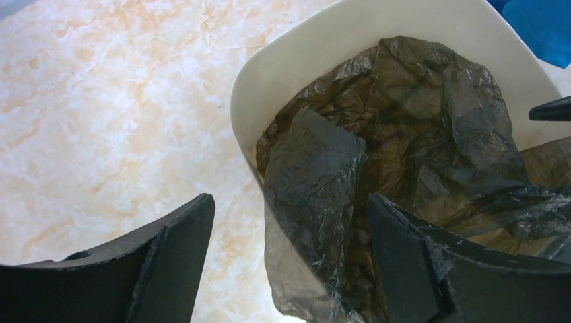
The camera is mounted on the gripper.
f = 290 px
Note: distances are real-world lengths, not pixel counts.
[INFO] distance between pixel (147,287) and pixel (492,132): 20.6 cm.
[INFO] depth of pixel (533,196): 13.9 cm.
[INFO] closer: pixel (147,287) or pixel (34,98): Pixel (147,287).
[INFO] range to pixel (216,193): 42.9 cm.
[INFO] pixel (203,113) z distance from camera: 44.6 cm.
